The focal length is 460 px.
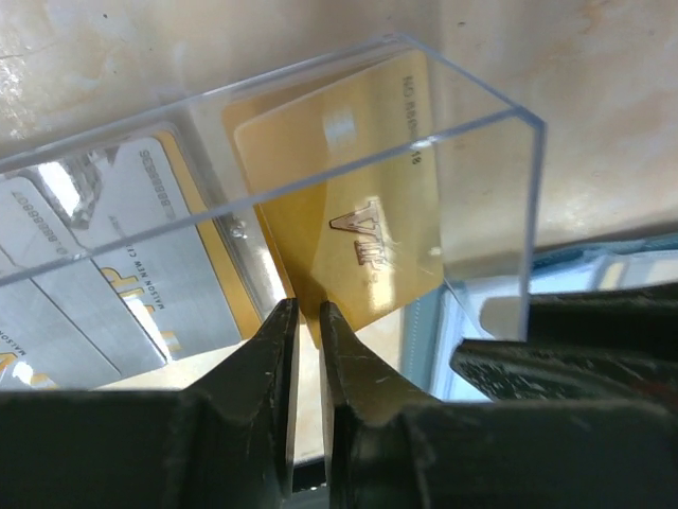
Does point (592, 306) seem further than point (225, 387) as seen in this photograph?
Yes

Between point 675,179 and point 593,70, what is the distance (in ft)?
0.23

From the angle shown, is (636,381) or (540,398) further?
(540,398)

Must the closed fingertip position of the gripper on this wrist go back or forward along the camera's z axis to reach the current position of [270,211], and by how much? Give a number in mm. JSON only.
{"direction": "back", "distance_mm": 20}

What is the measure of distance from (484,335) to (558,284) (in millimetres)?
67

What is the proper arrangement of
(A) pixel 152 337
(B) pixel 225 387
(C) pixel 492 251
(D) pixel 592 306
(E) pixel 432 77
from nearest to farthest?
1. (B) pixel 225 387
2. (D) pixel 592 306
3. (E) pixel 432 77
4. (A) pixel 152 337
5. (C) pixel 492 251

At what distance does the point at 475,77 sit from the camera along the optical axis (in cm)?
14.1

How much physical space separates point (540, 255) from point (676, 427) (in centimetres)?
17.3

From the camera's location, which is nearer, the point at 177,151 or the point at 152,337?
the point at 177,151

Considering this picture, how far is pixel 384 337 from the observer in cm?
20.8

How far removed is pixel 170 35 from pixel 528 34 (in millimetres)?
101

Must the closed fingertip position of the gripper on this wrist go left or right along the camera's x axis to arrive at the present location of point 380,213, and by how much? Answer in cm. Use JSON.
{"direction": "right", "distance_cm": 2.3}

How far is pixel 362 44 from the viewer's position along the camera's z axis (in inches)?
5.00

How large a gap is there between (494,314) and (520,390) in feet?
0.09

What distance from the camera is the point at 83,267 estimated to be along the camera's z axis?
13.7 centimetres

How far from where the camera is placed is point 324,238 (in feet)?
0.46

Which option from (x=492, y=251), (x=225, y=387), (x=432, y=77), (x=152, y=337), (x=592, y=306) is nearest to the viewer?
(x=225, y=387)

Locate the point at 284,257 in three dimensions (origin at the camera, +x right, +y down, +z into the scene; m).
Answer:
(-0.017, 0.001, 0.137)

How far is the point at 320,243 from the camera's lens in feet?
0.46

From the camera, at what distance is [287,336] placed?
11.3cm

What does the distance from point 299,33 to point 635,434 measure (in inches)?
4.65

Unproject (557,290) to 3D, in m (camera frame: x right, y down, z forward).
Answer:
(0.093, 0.015, 0.201)

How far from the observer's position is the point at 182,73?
0.394 ft

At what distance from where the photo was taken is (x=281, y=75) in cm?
12.7

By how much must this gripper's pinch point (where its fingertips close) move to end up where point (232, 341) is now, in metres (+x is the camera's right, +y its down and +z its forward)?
(-0.030, 0.014, 0.024)

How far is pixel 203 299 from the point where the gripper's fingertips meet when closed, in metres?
0.04

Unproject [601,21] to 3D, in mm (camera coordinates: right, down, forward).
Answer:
(77, -69, 140)
